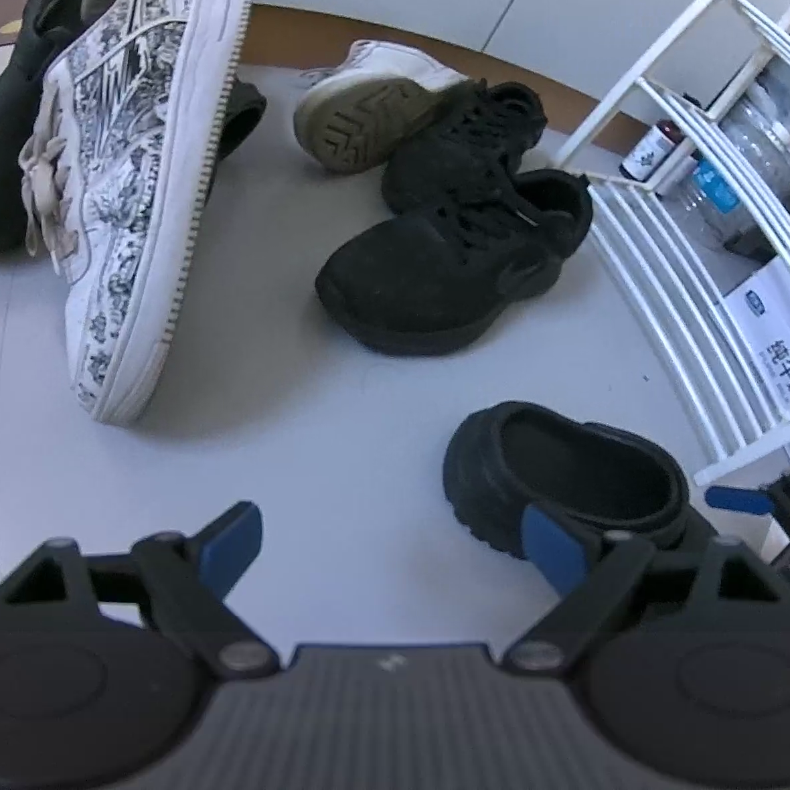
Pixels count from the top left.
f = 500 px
If you extend the line from the printed white sneaker at <118, 156> through the plain white sneaker at <386, 90> beyond the plain white sneaker at <386, 90>, does it keep heading left or right horizontally?
Answer:
right
If the printed white sneaker at <118, 156> and the plain white sneaker at <386, 90> swapped places, would the printed white sneaker at <118, 156> end up farther from the camera than it is now?
Answer:
yes
If the plain white sneaker at <386, 90> and the printed white sneaker at <118, 156> got mixed up and traded places, where would the printed white sneaker at <118, 156> sit relative to the plain white sneaker at <386, 90> afterward, left or right?
Answer:
right
If the two objects were slid sideways until they lined up along the camera's line of sight, which would be blocked from view, the black sneaker at <420, 283> or the printed white sneaker at <118, 156>?
Answer:
the black sneaker
